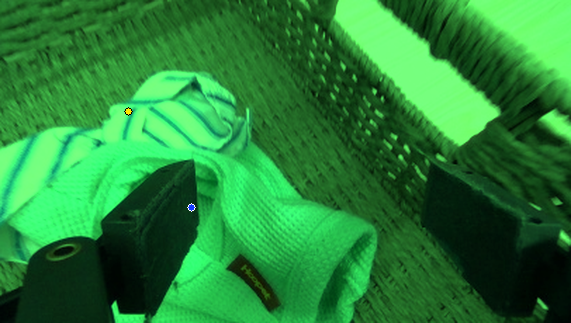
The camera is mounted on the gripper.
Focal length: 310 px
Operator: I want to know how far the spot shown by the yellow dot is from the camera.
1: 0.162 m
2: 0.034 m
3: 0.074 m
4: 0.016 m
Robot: 1
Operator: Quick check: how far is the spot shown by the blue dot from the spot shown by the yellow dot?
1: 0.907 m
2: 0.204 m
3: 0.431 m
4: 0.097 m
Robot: 4
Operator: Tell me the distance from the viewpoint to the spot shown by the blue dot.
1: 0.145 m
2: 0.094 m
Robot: 2
